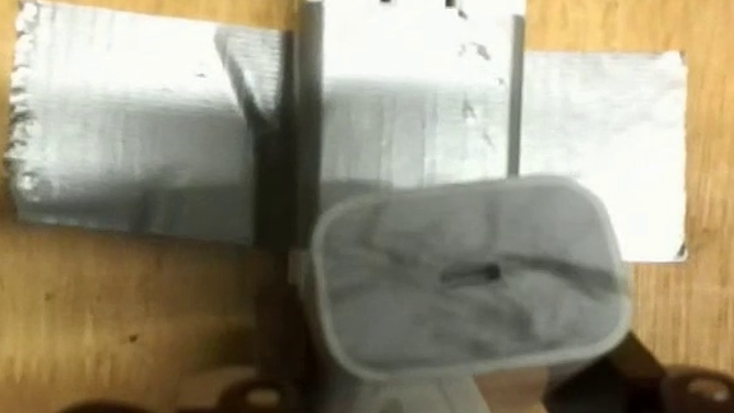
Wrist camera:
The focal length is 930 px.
In camera coordinates, pixel column 441, row 278 has a depth of 5 inches.
As the crow flies, the charger at column 474, row 275 to pixel column 19, row 142 is 5 inches.
The camera sees the charger at column 474, row 275 at a depth of 5 inches.
The z-distance from the camera to pixel column 496, row 17 is 8 inches.
Measured from the camera, pixel column 529, row 79 is 9 inches away.
The distance separating pixel column 509, row 40 and pixel column 441, row 278 is roughly 3 inches.
Looking at pixel column 19, row 142 and pixel column 535, row 230, the camera sits closer to pixel column 535, row 230.
